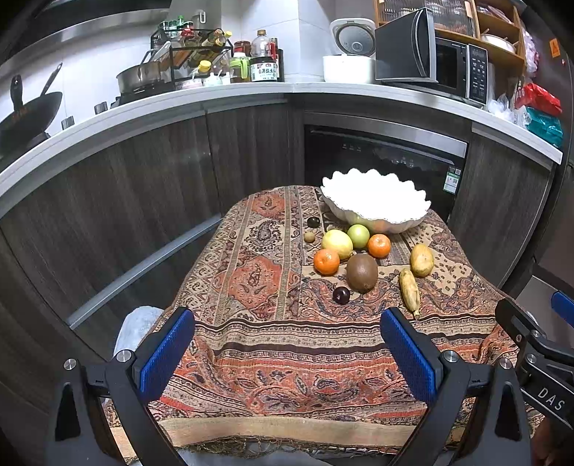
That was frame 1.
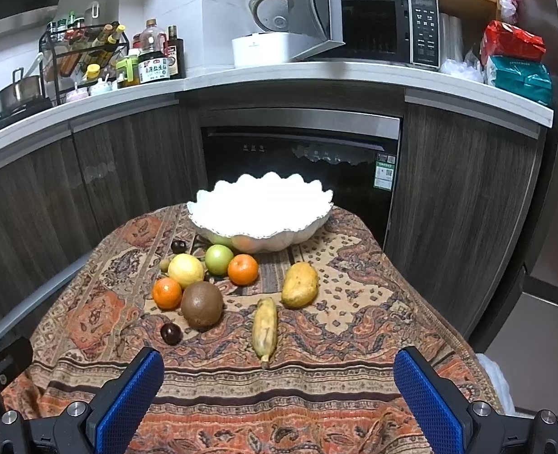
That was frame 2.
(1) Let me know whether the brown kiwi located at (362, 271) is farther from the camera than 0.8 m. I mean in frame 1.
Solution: Nope.
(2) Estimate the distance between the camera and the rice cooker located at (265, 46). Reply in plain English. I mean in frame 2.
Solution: The scene depth at the rice cooker located at (265, 46) is 0.84 m.
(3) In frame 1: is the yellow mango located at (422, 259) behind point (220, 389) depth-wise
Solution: Yep.
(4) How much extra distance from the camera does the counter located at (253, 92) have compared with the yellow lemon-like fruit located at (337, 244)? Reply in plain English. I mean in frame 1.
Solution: The extra depth of the counter located at (253, 92) over the yellow lemon-like fruit located at (337, 244) is 0.18 m.
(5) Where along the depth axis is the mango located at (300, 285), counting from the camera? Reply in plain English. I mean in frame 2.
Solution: The estimated depth of the mango located at (300, 285) from the camera is 0.37 m.
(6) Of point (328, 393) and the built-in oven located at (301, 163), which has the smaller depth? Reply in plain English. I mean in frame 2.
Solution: For point (328, 393) versus the built-in oven located at (301, 163), closer to the camera is point (328, 393).
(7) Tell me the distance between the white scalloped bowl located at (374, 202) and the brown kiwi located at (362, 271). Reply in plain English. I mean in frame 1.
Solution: From the white scalloped bowl located at (374, 202) to the brown kiwi located at (362, 271) it is 0.32 m.
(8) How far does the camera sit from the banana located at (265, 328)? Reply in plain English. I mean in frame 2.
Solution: The camera's distance to the banana located at (265, 328) comes out to 0.32 m.
